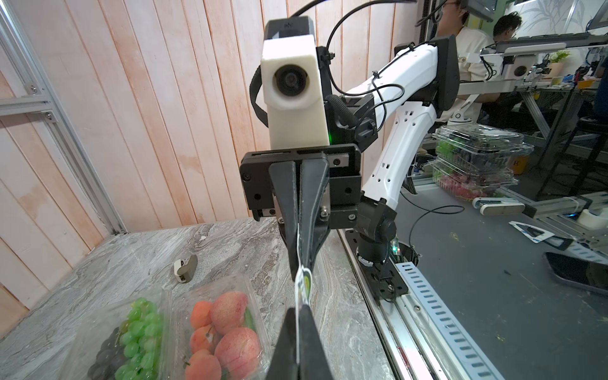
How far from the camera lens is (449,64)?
14.34 inches

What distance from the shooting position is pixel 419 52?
36.3 cm

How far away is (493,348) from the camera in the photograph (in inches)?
12.54

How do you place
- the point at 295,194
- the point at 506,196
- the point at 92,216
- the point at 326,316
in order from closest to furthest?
the point at 295,194, the point at 326,316, the point at 506,196, the point at 92,216

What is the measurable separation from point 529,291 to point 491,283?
5.6cm

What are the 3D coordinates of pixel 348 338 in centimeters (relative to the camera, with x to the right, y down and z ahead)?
(8.2, 22.1, 34.9)

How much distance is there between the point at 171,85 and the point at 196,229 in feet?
1.271

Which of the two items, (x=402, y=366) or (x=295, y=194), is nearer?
(x=295, y=194)

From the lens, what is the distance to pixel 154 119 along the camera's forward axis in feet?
1.987

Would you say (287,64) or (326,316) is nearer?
(287,64)

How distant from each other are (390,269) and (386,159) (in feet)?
0.698

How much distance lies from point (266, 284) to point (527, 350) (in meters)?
0.432

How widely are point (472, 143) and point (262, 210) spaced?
0.694 m

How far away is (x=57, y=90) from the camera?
0.555 metres

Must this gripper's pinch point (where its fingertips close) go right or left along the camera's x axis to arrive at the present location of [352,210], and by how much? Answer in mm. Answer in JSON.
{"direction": "right", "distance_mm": 44}

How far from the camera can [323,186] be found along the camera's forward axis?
14.3cm

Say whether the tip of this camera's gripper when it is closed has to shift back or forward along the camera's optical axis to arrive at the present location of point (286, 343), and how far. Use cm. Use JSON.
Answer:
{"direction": "back", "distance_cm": 2.4}

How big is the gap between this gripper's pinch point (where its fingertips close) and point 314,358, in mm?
31

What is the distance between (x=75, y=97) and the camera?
56.5 cm

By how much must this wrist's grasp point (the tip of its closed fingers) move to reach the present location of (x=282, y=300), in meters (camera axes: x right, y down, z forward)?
(-0.031, 0.145, 0.324)

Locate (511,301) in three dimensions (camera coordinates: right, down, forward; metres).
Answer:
(0.377, 0.177, 0.376)

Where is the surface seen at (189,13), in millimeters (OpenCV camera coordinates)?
(-268, -415, 521)

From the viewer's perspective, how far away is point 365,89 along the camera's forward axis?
0.336 meters

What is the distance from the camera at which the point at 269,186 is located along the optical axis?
174 millimetres

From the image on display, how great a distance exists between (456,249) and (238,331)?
0.489m

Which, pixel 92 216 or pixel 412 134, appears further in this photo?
pixel 92 216

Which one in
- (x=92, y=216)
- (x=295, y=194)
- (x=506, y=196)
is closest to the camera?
(x=295, y=194)
